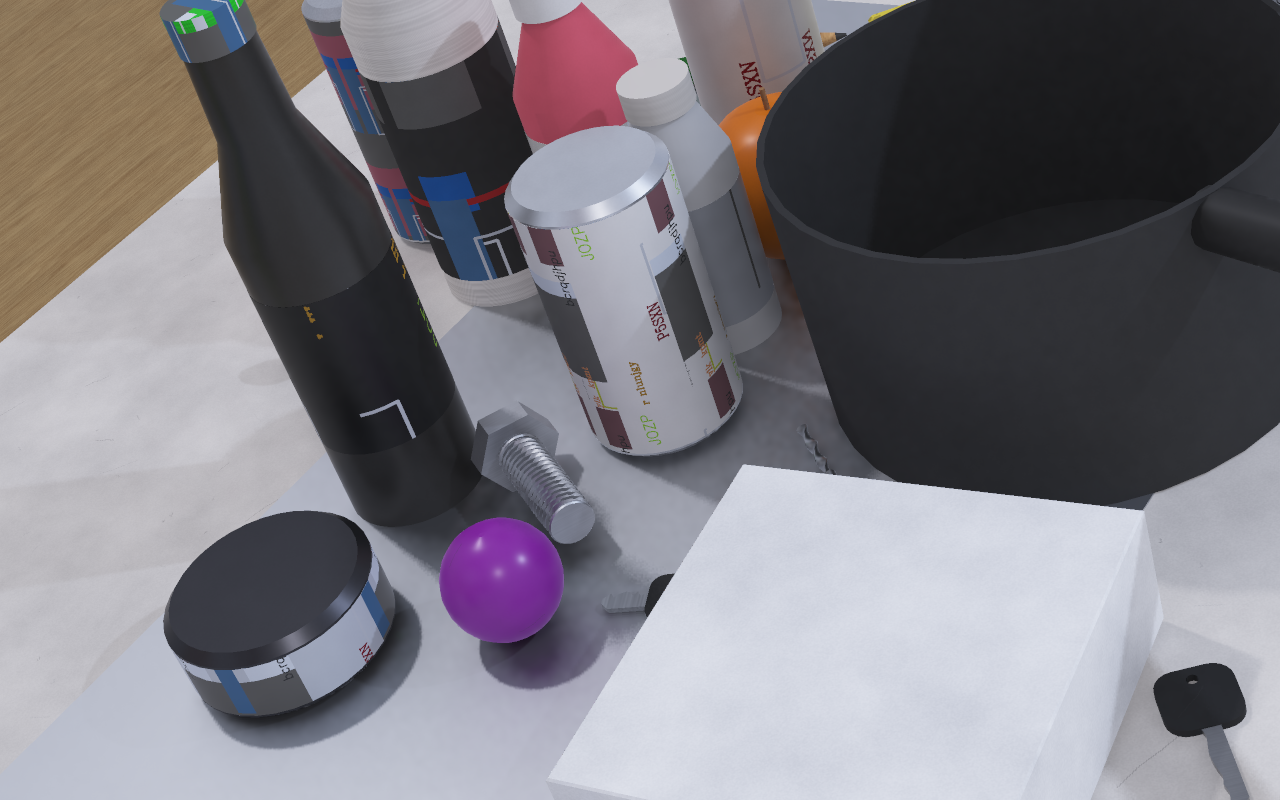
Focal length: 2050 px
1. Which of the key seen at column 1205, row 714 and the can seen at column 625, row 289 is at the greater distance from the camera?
The can.
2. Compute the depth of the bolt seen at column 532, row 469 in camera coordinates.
81.1 centimeters.
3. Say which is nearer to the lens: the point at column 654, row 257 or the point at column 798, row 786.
The point at column 798, row 786.
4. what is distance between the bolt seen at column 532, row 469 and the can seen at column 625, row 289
8.5 centimeters.
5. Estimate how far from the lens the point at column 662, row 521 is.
80.2 centimeters.
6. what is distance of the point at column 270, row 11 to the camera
373.3 centimeters.
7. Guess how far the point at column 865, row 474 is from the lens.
78.9 centimeters.
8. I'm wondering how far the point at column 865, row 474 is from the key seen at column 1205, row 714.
18.2 centimeters.
